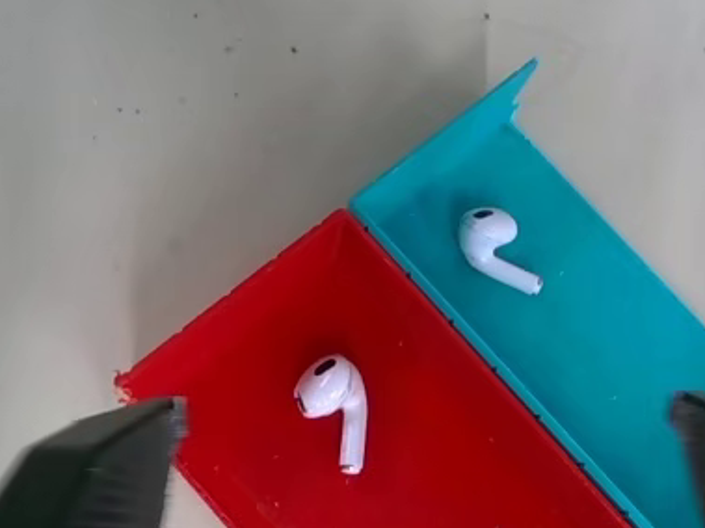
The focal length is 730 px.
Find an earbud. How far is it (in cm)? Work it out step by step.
Location: (486, 229)
Edge pixels: (476, 209), (512, 287)
Span in the image = √((512 - 476)² + (287 - 209)²) = 86 px
Physical span ≈ 3.1 cm
Distance from the camera = focal length · physical span / span in the image = 730 · 3.1 / 86 = 26.3 cm
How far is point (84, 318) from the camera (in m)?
0.246
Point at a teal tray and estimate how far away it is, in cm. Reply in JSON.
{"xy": [598, 352], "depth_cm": 27.1}
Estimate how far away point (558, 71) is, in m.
0.295
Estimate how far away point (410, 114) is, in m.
0.280
